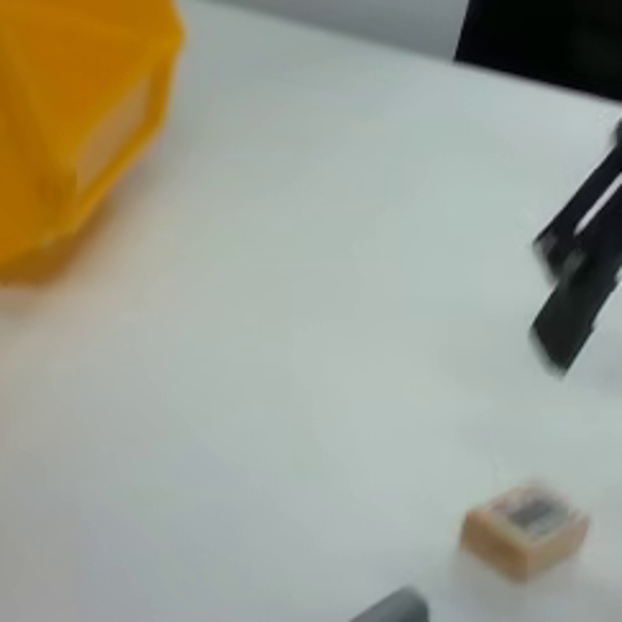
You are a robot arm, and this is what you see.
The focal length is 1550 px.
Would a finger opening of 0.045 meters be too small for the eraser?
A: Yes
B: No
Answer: B
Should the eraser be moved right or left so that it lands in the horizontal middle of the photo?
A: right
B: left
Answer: B
